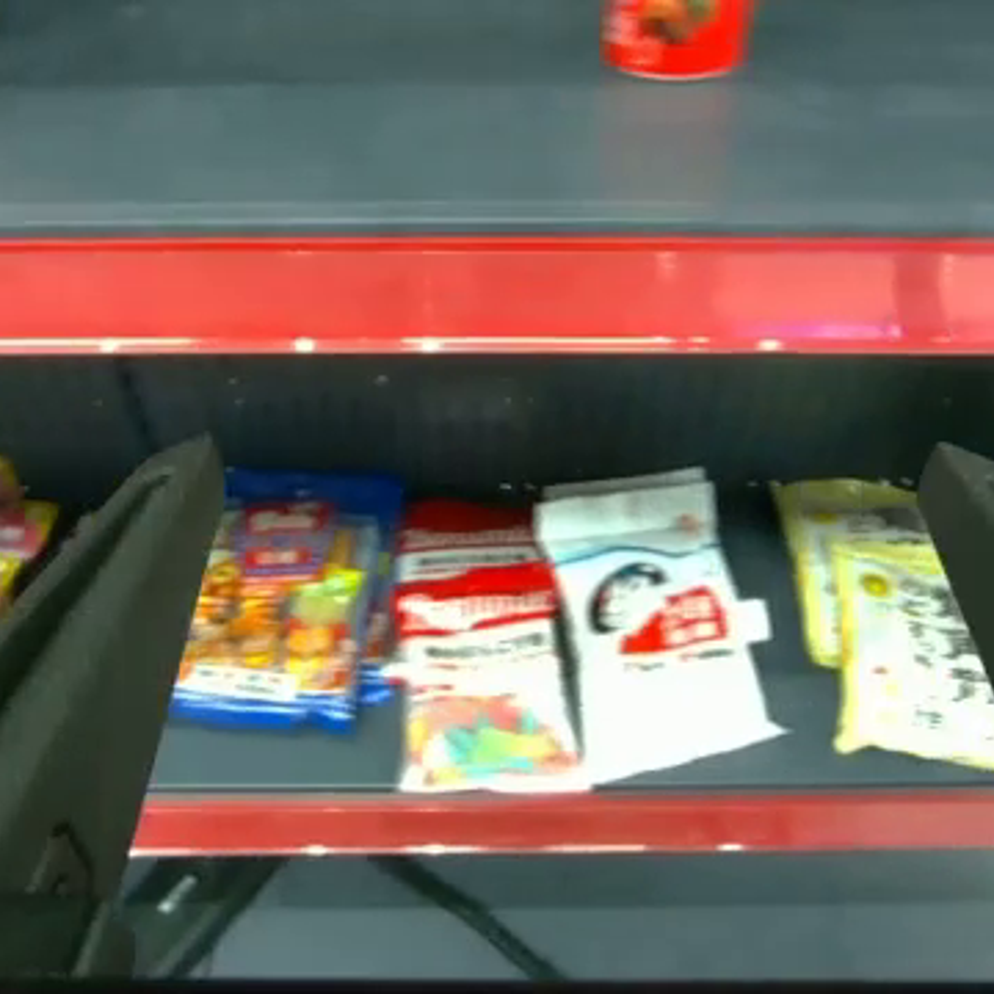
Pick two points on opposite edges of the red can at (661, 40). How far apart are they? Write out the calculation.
Actual span: about 6.8 cm
Edges: (603, 40), (746, 40)
Span in the image = 746 - 603 = 143 px
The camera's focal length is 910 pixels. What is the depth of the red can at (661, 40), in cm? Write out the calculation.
Distance from the camera = focal length * actual span / span in the image = 910 * 6.8 / 143 = 43.3 cm
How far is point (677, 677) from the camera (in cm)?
65.3
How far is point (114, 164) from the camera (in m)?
0.363
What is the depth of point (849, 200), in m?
0.331
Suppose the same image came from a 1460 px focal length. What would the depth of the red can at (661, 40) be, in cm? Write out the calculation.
Distance from the camera = focal length * actual span / span in the image = 1460 * 6.8 / 143 = 69.4 cm
